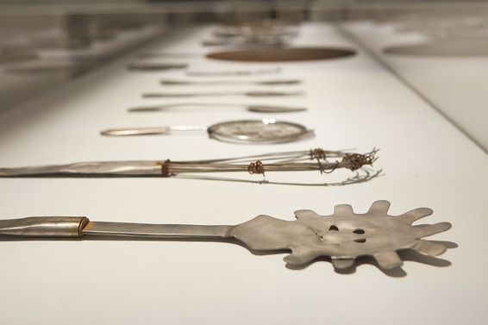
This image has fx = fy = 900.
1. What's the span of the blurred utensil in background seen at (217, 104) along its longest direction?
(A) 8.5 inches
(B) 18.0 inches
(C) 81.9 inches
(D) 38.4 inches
(A) 8.5 inches
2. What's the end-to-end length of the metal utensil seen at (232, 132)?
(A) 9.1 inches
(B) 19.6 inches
(A) 9.1 inches
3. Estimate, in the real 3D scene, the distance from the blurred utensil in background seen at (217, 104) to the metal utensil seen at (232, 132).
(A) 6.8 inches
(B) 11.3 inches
(A) 6.8 inches
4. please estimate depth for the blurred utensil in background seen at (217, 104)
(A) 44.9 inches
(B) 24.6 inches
(A) 44.9 inches
